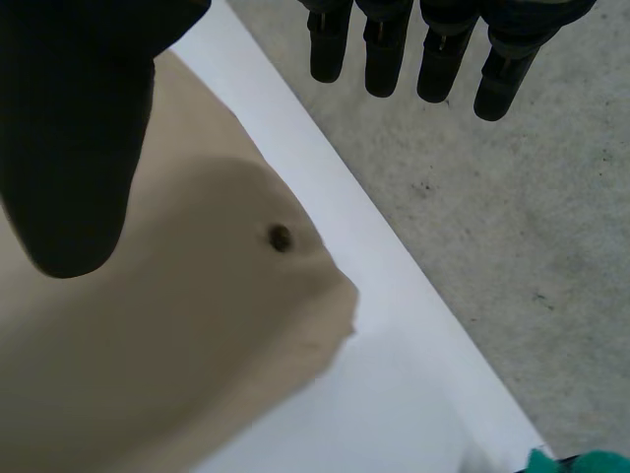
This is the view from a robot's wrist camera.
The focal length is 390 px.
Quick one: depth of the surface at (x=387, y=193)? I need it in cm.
~58.4 cm
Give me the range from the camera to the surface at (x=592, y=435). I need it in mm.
~492 mm
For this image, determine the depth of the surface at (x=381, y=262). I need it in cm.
~48.2 cm
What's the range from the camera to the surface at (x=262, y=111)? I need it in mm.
~505 mm
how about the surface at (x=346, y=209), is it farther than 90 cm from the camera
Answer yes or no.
No
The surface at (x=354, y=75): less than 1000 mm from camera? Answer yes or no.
Yes
